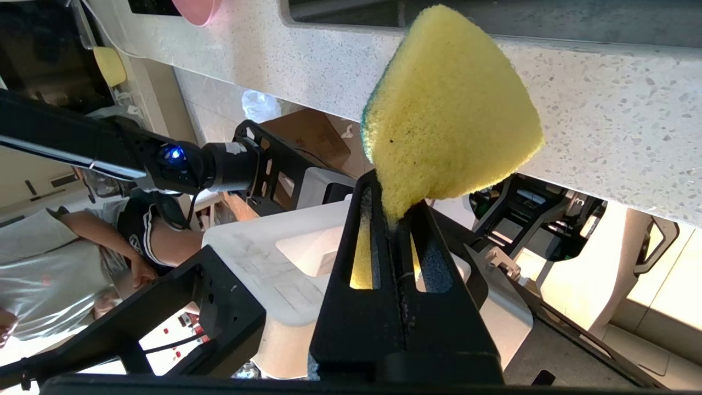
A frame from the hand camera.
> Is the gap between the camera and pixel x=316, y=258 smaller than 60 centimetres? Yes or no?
yes
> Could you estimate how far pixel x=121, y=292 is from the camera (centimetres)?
131.0 centimetres
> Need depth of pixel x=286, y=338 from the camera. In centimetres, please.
25.2 centimetres
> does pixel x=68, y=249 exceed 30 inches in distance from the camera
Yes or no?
yes
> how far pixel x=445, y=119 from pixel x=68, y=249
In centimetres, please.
154.7 centimetres
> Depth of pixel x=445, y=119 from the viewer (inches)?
4.3 inches
